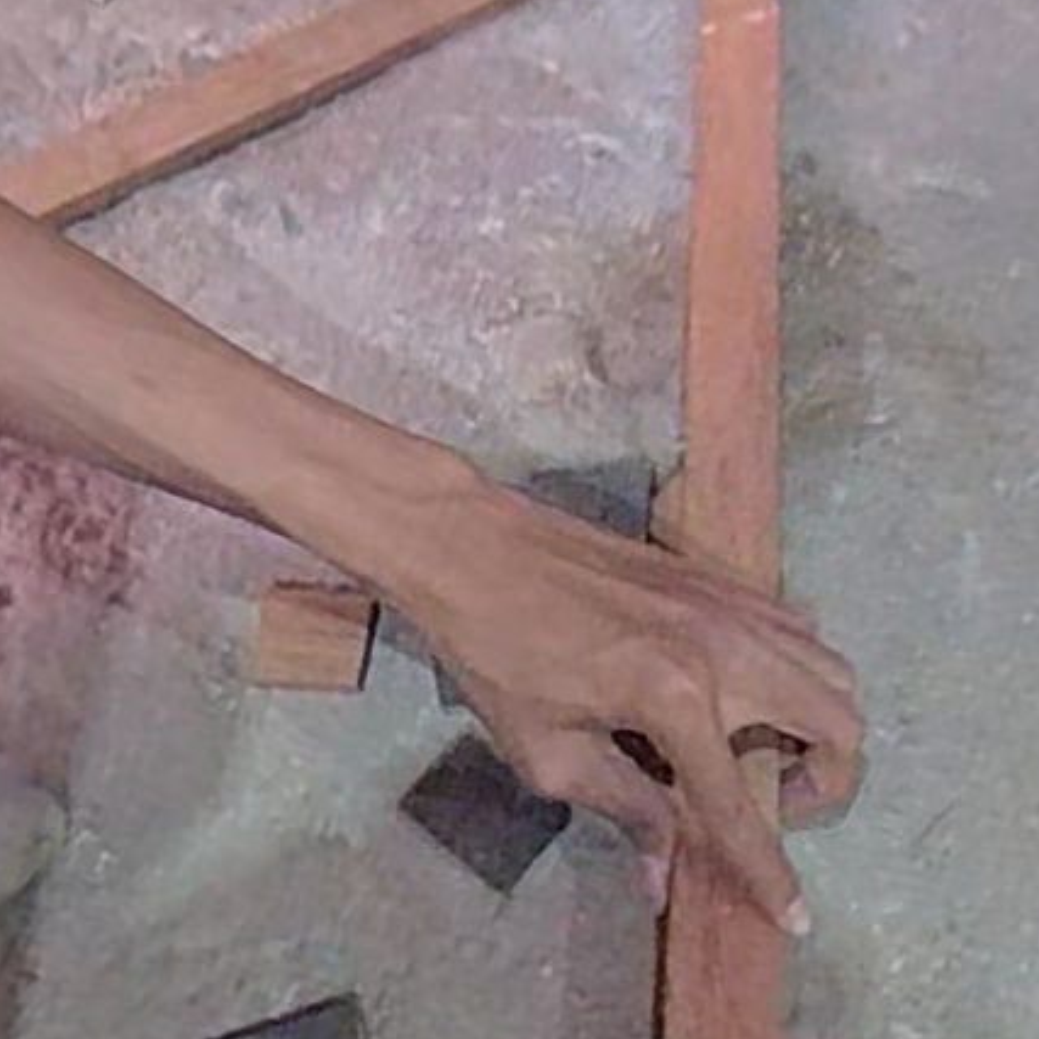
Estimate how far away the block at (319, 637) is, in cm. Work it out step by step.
Edges: (249, 638), (375, 637)
Real size ≈ 4.5 cm
Size in the image = sqrt((375 - 249)^2 + (638 - 637)^2) = 126 px
Focal length ≈ 1410 px
Distance from the camera = focal length * real size / size in the image = 1410 * 4.5 / 126 = 50.4 cm
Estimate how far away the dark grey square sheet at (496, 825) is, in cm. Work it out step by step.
Edges: (429, 764), (542, 857)
Real size ≈ 5.0 cm
Size in the image = sqrt((542 - 429)^2 + (857 - 764)^2) = 146 px
Distance from the camera = focal length * real size / size in the image = 1410 * 5.0 / 146 = 48.3 cm
